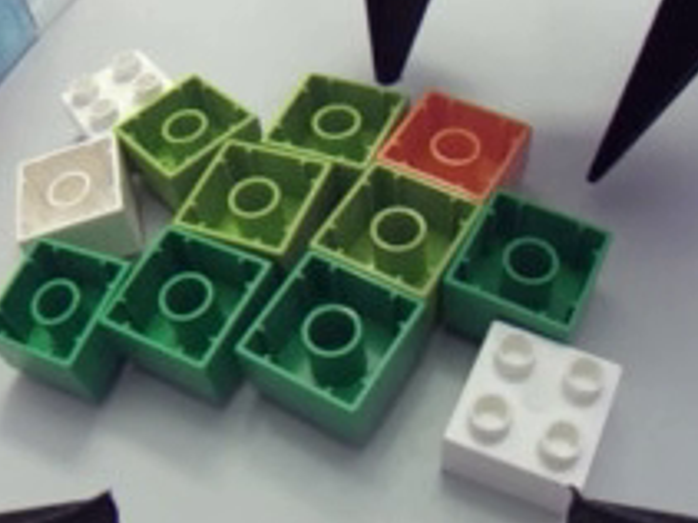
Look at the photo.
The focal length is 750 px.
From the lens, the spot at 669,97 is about 17.8 cm away.
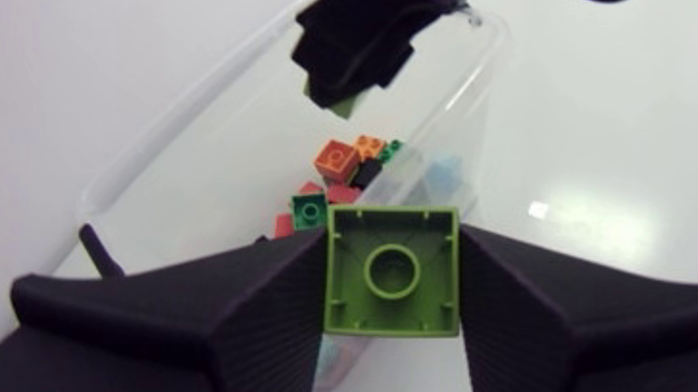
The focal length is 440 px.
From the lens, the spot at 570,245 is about 33.6 cm away.
